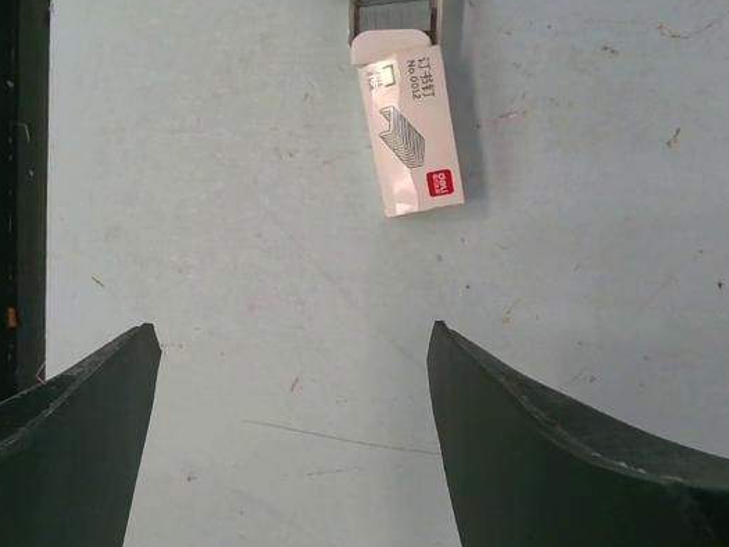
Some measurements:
distance from camera to the surface at column 511, row 59: 9 inches.
nearest pick (the surface at column 127, row 24, the surface at column 99, row 499): The surface at column 99, row 499.
the surface at column 242, row 132 distance from viewpoint: 9 inches.
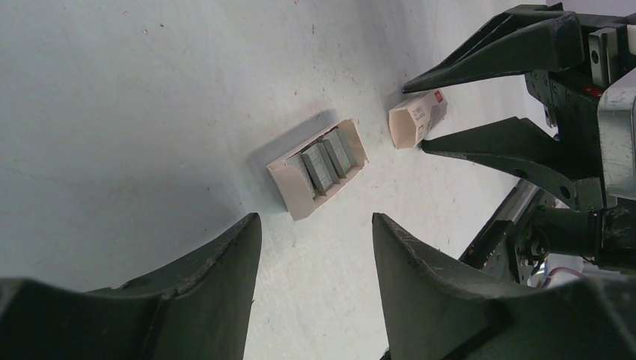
distance from camera to the surface at column 144, row 253: 5 inches.
nearest pick (the surface at column 441, row 303, the surface at column 55, row 190): The surface at column 441, row 303.
the surface at column 342, row 236 distance from viewpoint: 8 inches.
